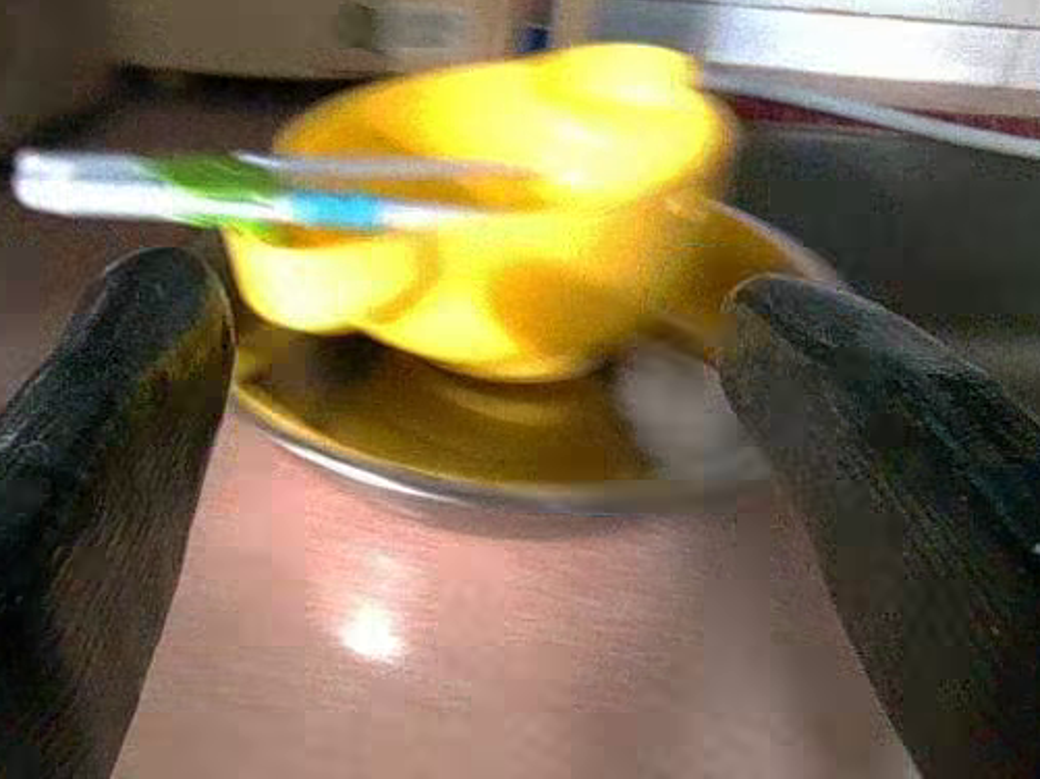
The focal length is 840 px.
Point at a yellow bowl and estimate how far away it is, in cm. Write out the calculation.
Pixel: (528, 291)
Edge pixels: (232, 269), (717, 188)
Apparent size = √((717 - 232)² + (269 - 188)²) = 492 px
True size ≈ 10.5 cm
Distance = focal length × true size / apparent size = 840 × 10.5 / 492 = 17.9 cm
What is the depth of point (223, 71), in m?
0.364
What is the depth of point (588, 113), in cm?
23.1
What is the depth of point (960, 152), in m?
0.435
